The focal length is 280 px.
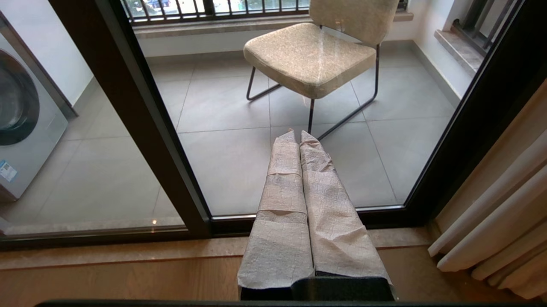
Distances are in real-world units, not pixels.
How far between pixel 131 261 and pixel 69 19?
0.99 metres

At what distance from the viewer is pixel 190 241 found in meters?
1.25

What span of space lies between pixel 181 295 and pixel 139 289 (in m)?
0.18

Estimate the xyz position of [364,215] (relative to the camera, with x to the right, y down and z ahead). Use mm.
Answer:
(384, 221, 1225)

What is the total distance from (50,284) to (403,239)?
1.50 m

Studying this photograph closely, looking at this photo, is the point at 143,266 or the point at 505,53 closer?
the point at 505,53

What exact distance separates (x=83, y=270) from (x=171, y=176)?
2.222ft

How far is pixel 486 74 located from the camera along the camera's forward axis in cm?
65.8

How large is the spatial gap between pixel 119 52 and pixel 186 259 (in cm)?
89.0

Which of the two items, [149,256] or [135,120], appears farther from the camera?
[149,256]

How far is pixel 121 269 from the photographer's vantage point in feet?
3.87

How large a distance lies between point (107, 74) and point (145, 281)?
87.1cm

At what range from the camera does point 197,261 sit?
1192 mm

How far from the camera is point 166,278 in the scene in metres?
1.15

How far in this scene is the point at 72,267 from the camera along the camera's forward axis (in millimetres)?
1193

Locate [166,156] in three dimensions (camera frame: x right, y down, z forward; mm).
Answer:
(-331, -28, 841)

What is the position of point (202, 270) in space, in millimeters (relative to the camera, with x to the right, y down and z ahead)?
(-309, 437, 1167)

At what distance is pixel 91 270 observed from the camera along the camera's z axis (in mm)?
1180

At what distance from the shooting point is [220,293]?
1110 mm

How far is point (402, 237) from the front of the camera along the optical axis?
4.036 feet

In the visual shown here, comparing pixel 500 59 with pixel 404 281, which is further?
pixel 404 281
